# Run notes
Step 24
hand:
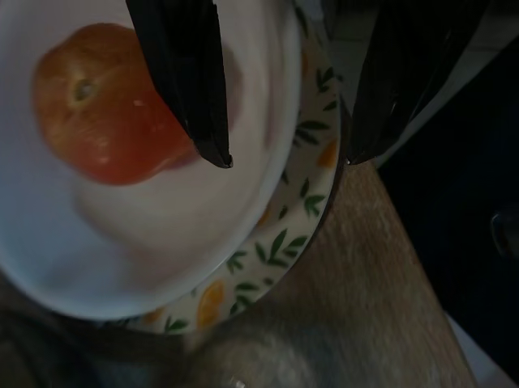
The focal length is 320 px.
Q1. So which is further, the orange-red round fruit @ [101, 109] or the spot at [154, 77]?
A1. The orange-red round fruit @ [101, 109]

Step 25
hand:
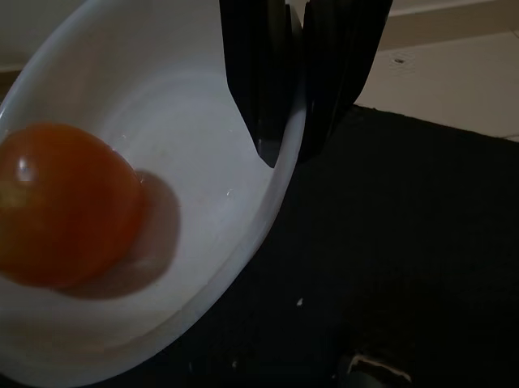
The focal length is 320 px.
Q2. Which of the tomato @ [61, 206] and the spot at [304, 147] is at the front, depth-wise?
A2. The spot at [304, 147]

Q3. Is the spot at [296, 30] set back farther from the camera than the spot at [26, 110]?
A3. No

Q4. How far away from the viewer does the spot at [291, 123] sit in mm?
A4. 75 mm

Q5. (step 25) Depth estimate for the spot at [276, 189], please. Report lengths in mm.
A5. 73 mm

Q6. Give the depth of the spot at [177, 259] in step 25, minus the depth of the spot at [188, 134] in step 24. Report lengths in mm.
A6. 42 mm

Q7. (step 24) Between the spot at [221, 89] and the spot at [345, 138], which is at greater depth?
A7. The spot at [345, 138]

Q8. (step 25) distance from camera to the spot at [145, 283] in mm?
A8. 125 mm

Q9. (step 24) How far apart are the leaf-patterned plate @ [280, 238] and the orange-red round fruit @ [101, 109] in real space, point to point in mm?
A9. 99 mm

